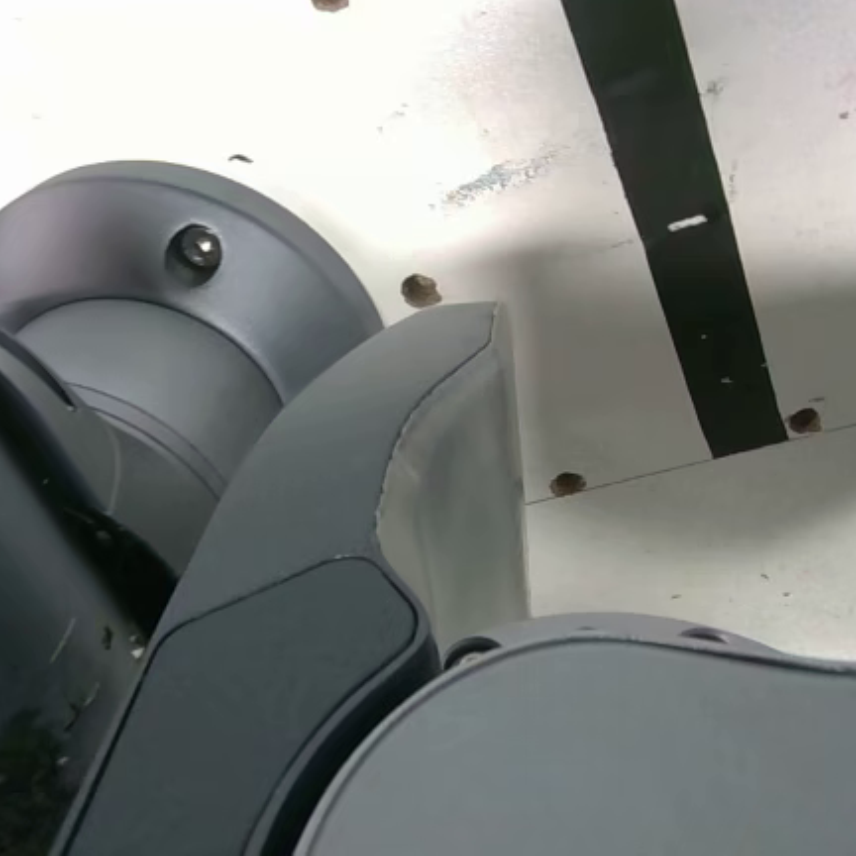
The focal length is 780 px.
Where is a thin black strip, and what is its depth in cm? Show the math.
Position in the image: (666, 185)
Edges: (622, 184), (714, 154)
Size in pixels = √((714 − 622)² + (184 − 154)²) = 97 px
Actual size ≈ 2.0 cm
Depth = focal length × actual size ÷ size in pixels = 780 × 2.0 ÷ 97 = 16.1 cm
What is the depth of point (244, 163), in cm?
16.8
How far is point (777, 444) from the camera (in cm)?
20.4
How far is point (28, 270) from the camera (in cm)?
16.2
